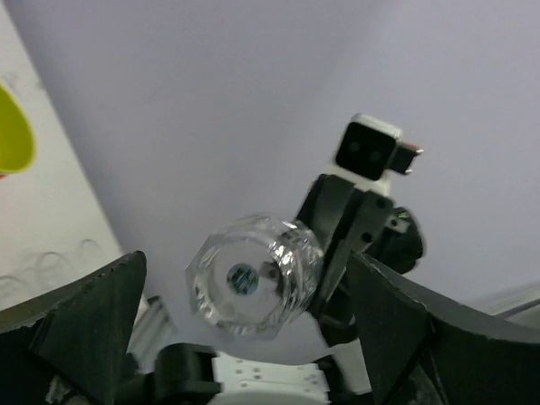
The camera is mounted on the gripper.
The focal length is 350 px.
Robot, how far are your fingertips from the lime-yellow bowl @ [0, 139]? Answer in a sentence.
The Euclidean distance from the gripper fingertips to the lime-yellow bowl is 37.0 centimeters.
